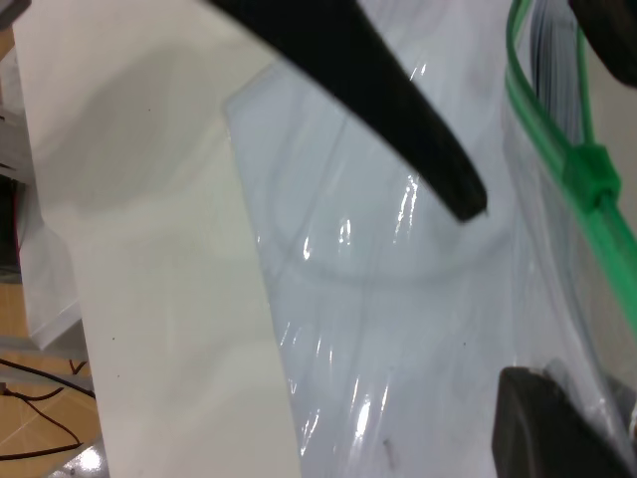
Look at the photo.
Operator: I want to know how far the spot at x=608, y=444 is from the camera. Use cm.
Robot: 11.3 cm
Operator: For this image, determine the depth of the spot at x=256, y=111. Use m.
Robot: 0.368 m
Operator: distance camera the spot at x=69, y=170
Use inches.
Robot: 18.6 in
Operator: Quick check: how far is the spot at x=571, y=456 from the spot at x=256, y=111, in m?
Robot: 0.306 m
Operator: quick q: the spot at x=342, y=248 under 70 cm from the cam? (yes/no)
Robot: Yes
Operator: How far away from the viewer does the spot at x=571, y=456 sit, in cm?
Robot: 9.4 cm
